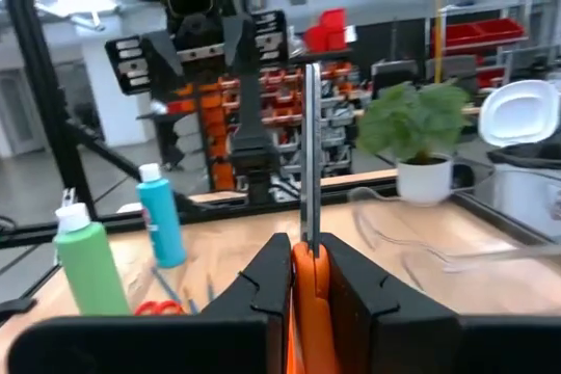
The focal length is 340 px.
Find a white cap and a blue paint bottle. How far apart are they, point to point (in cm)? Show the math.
White cap: at (73, 216), depth: about 34.4 cm
Blue paint bottle: at (154, 188), depth: about 49.3 cm
Difference across the image: about 4.4 cm
Depth difference = 49.3 - 34.4 = 14.9 cm
Straight-line distance = sqrt(difference across the image^2 + depth difference^2) = sqrt(4.4^2 + 14.9^2) = 15.5 cm
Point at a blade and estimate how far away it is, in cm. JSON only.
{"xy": [311, 145], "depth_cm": 9.5}
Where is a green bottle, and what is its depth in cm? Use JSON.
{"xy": [82, 242], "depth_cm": 34.2}
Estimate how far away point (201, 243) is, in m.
0.604
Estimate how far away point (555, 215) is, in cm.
171.7
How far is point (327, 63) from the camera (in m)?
2.146
